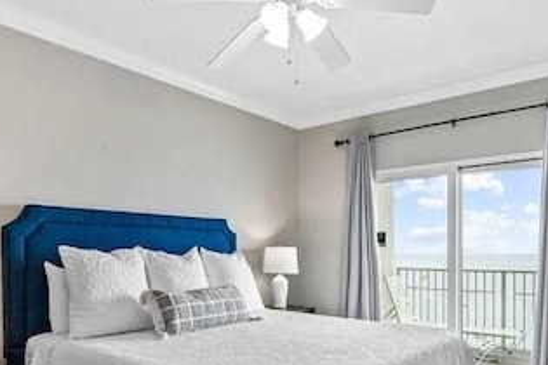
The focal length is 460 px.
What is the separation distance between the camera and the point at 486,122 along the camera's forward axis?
4.14 metres

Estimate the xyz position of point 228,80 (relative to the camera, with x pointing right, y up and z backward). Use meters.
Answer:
(-0.40, 0.83, -4.15)

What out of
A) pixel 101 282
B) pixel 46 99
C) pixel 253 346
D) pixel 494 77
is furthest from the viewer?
pixel 494 77

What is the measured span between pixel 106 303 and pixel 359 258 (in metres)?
2.69

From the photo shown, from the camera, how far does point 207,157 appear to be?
166 inches

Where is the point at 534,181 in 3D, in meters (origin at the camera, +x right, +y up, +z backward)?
(2.14, -0.03, -3.96)

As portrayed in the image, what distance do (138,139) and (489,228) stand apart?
3.08m

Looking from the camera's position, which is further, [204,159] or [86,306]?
[204,159]

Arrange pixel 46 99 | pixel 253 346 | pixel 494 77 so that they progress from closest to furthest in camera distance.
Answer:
pixel 253 346
pixel 46 99
pixel 494 77

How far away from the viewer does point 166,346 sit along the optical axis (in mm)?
2203

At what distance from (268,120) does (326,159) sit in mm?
744

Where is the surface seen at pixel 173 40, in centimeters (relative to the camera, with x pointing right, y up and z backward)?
(-71, 95, -338)

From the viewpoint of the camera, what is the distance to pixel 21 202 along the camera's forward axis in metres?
2.85

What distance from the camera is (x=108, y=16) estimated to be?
3025mm

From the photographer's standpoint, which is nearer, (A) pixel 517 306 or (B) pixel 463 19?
(B) pixel 463 19

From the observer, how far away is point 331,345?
224 cm

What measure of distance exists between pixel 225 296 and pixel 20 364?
1.30 m

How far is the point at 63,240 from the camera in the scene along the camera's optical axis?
2.92 meters

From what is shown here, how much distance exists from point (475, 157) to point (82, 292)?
11.0 ft

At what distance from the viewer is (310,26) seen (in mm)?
2430

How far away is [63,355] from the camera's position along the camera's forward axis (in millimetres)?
2251

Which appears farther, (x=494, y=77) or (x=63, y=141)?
(x=494, y=77)

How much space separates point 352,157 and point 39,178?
294 centimetres
